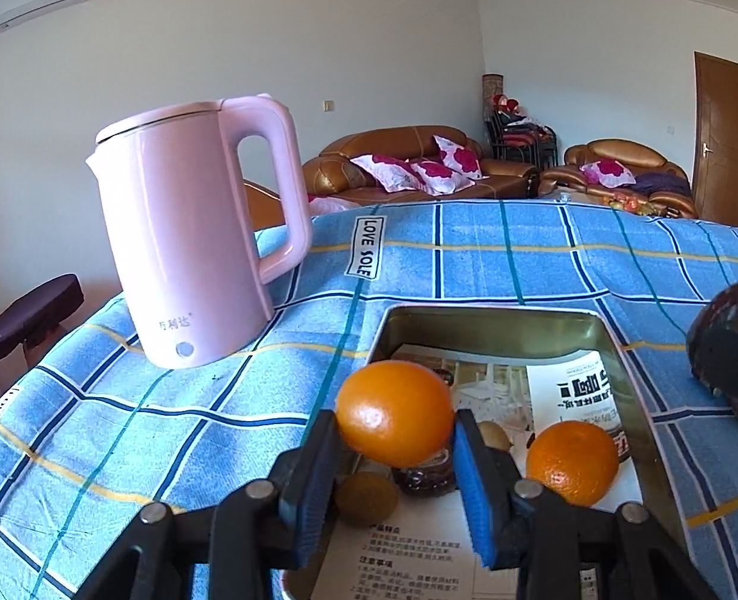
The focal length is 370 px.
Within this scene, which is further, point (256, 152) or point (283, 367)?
point (256, 152)

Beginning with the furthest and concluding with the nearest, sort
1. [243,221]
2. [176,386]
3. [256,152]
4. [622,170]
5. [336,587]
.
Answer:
[622,170], [256,152], [243,221], [176,386], [336,587]

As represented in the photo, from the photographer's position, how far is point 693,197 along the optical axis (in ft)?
8.532

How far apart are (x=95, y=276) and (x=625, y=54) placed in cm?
501.8

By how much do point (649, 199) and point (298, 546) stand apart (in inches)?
134.74

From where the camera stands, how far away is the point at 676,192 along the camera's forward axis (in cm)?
230.3

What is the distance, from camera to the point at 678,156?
259.4 centimetres

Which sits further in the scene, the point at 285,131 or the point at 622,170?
the point at 622,170

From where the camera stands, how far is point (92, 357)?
0.277 metres

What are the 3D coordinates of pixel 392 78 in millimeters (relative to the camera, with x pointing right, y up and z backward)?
(172, 1976, -2810)

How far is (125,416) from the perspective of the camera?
0.229m

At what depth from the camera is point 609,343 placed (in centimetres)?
18.8

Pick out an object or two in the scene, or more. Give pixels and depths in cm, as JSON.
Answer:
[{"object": "blue checked cloth", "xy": [464, 253], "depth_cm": 37.4}, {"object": "orange", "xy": [394, 414], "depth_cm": 10.3}, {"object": "tin", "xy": [500, 318], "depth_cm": 23.4}, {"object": "pink kettle", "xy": [195, 242], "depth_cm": 26.5}, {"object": "small greenish-brown fruit", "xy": [366, 496], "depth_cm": 14.5}]

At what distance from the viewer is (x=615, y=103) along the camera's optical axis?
2.869 meters

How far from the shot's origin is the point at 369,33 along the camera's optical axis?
2.493 metres

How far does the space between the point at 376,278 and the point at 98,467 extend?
0.303 meters

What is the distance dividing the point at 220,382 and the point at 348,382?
18.5 cm

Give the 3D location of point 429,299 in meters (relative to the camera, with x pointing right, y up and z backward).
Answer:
(0.056, 0.000, -0.338)
